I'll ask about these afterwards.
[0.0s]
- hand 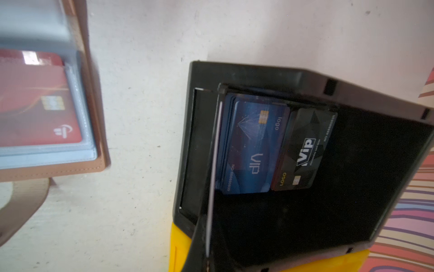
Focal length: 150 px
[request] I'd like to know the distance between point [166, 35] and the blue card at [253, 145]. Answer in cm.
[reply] 11.2
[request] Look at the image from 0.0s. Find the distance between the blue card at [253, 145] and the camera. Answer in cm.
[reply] 14.4
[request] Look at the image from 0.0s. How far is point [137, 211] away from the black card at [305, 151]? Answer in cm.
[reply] 18.8
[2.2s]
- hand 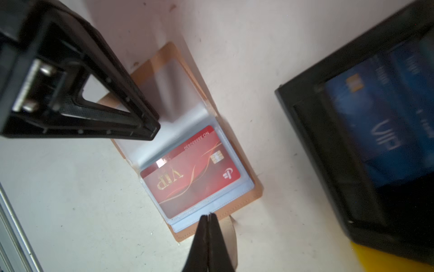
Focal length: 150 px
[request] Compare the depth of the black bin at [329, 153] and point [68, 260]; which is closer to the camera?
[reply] black bin at [329, 153]
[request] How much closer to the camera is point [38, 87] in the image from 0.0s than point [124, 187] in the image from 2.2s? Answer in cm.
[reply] 7.7
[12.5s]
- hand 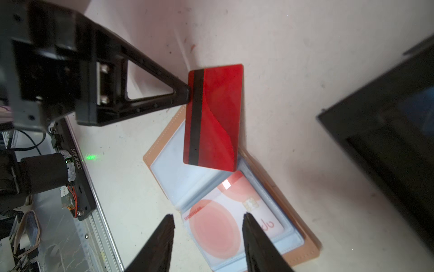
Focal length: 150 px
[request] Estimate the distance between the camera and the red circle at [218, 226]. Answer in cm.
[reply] 14.1
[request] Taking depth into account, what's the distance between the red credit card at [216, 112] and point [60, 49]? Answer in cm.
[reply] 10.7
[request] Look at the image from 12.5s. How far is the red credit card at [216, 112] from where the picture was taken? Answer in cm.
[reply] 13.6
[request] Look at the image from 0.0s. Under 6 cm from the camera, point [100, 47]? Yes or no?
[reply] no
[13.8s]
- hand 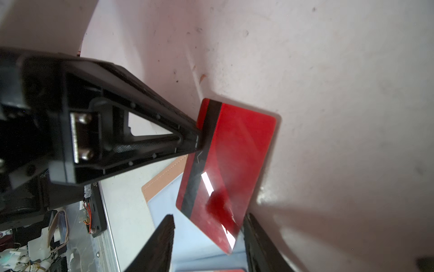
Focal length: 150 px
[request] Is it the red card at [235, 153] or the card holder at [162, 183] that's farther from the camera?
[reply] card holder
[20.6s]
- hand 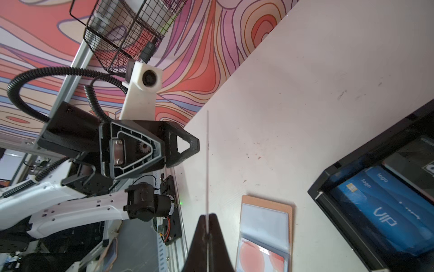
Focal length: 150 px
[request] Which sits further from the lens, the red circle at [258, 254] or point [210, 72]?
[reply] point [210, 72]
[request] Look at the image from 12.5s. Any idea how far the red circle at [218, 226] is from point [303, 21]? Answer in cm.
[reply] 16.5
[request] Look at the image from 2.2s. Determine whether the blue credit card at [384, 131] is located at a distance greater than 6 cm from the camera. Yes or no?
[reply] yes
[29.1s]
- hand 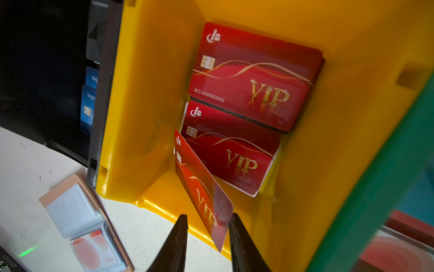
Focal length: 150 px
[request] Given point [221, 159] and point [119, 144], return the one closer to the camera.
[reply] point [119, 144]
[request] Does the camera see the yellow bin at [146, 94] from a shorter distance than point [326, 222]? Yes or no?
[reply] no
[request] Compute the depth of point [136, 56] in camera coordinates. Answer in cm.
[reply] 7.8
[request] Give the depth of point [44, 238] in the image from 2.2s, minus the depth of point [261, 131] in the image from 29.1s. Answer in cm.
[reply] 6.6
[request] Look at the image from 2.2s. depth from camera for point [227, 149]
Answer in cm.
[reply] 14.1
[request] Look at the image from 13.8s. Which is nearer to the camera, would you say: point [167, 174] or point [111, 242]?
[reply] point [167, 174]
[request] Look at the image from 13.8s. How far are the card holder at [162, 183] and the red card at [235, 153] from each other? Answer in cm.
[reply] 9.5
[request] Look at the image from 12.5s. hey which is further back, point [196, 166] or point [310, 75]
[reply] point [196, 166]
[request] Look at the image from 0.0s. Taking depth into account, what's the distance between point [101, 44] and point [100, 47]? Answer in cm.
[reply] 0.2
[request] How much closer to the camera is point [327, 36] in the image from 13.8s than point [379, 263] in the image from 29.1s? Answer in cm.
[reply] 4.6
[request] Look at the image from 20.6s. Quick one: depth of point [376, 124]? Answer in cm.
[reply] 25.2
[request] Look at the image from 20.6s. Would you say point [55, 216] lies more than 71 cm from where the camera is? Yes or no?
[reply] no
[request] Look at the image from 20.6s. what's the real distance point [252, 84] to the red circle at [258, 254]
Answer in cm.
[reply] 40.2
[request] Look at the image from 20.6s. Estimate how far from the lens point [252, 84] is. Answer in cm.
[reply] 46.5
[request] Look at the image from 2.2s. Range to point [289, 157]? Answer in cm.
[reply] 14.2
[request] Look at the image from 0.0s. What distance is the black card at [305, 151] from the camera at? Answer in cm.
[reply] 16.9
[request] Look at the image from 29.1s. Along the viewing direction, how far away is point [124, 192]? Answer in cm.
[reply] 11.1
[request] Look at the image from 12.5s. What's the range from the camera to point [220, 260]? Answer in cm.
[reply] 14.4
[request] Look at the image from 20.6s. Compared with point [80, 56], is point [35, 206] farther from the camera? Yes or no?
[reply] no
